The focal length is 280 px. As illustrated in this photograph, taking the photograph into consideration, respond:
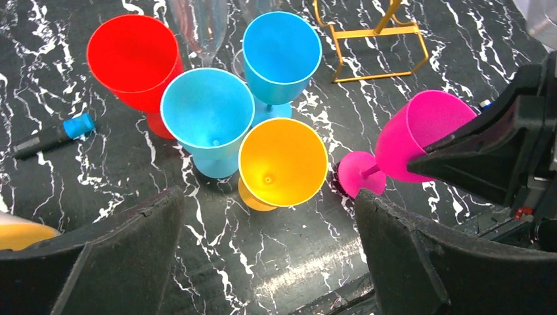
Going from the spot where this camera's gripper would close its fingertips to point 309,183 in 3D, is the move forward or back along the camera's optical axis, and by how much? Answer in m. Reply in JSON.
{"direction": "forward", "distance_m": 0.134}

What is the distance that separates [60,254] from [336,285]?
394mm

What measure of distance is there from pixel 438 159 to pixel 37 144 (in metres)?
0.480

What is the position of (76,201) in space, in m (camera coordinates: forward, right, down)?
(0.381, -0.267, 0.055)

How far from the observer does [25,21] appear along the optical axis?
17.04 inches

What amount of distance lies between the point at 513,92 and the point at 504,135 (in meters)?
0.029

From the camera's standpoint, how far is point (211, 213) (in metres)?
0.400

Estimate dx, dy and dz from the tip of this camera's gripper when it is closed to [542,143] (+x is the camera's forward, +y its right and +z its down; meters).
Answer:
(0.009, 0.155, -0.027)

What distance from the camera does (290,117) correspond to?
0.449 m

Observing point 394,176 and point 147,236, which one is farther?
point 394,176

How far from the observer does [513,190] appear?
200 mm

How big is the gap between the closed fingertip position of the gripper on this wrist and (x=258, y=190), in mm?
199

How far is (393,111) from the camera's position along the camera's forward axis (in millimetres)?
477

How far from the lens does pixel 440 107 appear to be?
0.955ft

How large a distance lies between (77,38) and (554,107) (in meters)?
0.562

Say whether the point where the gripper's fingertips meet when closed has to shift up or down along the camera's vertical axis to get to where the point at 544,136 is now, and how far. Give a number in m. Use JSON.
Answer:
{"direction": "up", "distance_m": 0.031}

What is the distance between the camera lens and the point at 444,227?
9.4 cm

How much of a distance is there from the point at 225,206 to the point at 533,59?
0.645m

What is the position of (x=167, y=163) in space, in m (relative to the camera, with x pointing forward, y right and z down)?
(0.409, -0.152, 0.004)

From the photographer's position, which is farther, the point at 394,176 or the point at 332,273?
the point at 332,273

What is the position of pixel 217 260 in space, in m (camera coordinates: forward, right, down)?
(0.386, -0.077, 0.137)

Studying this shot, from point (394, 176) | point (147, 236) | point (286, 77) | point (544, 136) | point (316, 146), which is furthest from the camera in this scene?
point (286, 77)

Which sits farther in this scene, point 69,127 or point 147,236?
point 69,127

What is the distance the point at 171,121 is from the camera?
10.68 inches

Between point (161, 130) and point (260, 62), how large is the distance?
0.578ft

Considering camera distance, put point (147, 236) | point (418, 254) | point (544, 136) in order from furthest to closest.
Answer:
point (544, 136)
point (147, 236)
point (418, 254)

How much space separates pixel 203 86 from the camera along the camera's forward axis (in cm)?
29.4
